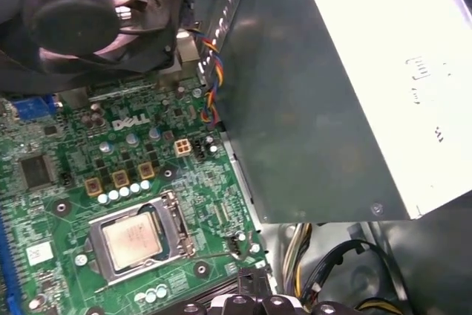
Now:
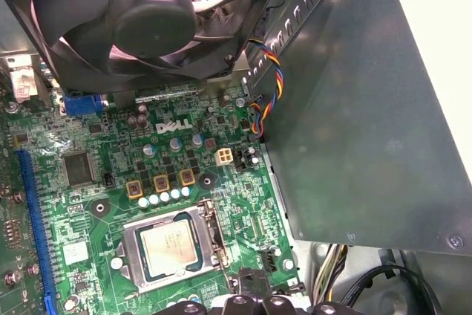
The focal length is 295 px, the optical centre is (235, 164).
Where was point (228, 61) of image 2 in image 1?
[167, 52]
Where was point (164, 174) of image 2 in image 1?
[123, 170]
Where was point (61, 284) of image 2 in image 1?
[26, 284]
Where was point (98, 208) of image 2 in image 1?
[59, 208]
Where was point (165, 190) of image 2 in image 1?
[124, 185]
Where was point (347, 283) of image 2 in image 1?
[318, 261]
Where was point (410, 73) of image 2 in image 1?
[322, 48]
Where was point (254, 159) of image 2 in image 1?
[212, 147]
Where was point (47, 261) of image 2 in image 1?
[9, 263]
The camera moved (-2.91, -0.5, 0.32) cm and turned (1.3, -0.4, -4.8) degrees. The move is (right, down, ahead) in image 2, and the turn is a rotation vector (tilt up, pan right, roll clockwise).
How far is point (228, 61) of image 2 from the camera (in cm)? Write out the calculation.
Same point in image 1: (167, 52)
Lens distortion: small
Without the rotation = (167, 52) rotated by (-1.3, 0.4, 4.8) degrees = (179, 55)
Parallax in x = 179 - 228 = -49 px
Pixels from centre = 179 - 235 = -56 px
Depth = (focal length * move right - pixels from centre * move ahead) / parallax = (295 * (-2.91) - (-56) * 0.32) / (-49) = (-858.45 - (-17.92)) / (-49) = -840.53 / (-49) = 17.2 cm
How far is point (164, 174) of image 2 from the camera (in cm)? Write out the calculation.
Same point in image 1: (123, 170)
Lens distortion: small
Without the rotation = (123, 170) rotated by (-1.3, 0.4, 4.8) degrees = (125, 167)
Parallax in x = 125 - 164 = -39 px
Pixels from centre = 125 - 235 = -110 px
Depth = (focal length * move right - pixels from centre * move ahead) / parallax = (295 * (-2.91) - (-110) * 0.32) / (-39) = (-858.45 - (-35.2)) / (-39) = -823.25 / (-39) = 21.1 cm
